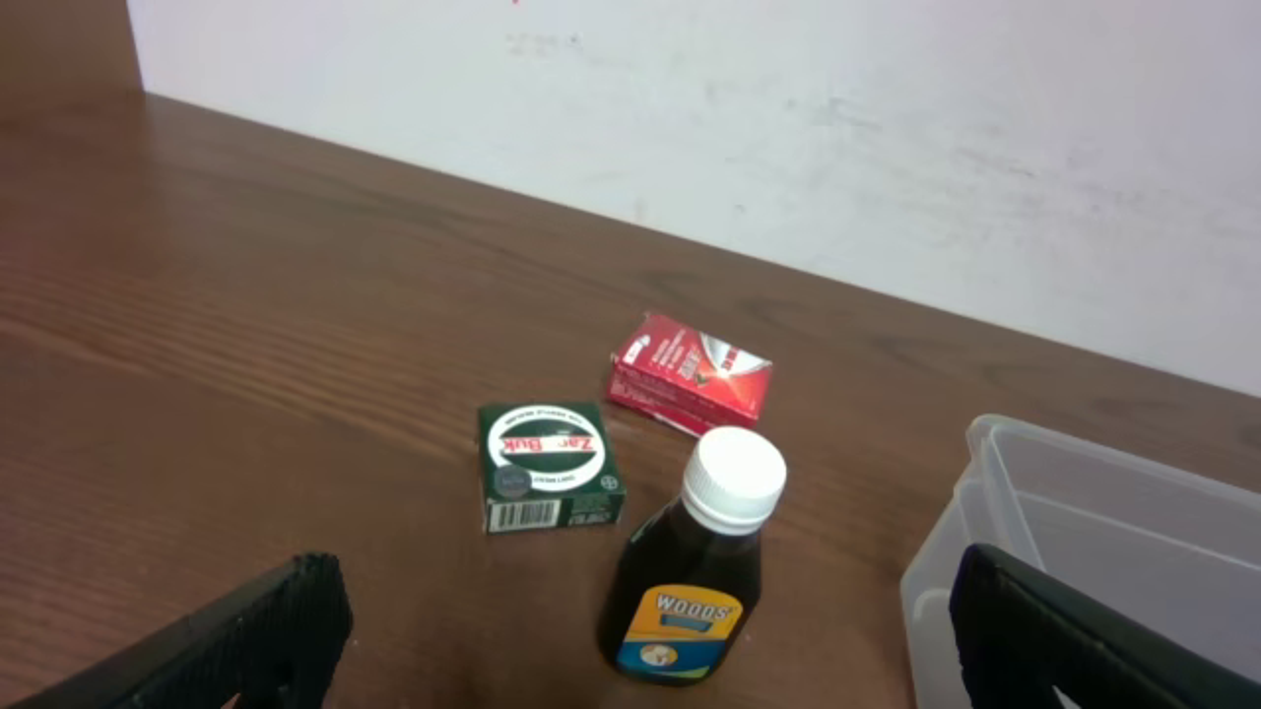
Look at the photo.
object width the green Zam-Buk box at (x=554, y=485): 6.1 cm
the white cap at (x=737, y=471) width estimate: 2.9 cm
